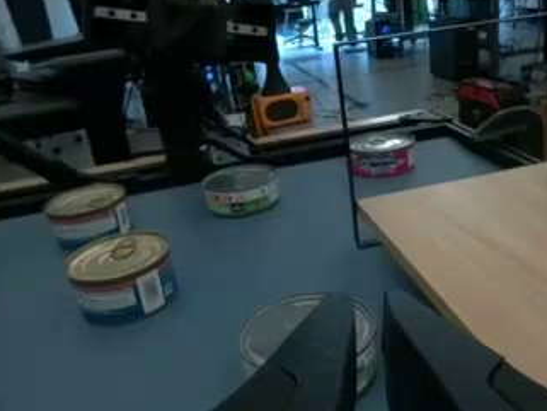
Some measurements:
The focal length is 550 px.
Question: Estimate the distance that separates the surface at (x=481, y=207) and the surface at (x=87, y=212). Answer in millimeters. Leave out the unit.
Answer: 383

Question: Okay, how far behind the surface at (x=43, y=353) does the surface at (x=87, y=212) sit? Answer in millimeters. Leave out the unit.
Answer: 157

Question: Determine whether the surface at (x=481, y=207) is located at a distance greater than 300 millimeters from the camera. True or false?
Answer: True

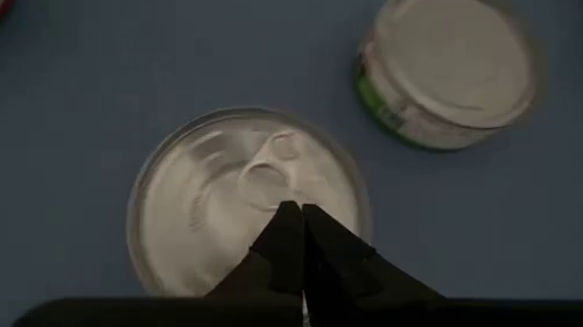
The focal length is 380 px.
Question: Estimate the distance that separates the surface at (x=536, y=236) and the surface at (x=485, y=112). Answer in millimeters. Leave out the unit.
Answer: 70

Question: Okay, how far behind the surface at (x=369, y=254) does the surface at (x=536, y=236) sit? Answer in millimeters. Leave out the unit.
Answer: 114

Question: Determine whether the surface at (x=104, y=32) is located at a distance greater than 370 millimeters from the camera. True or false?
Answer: False

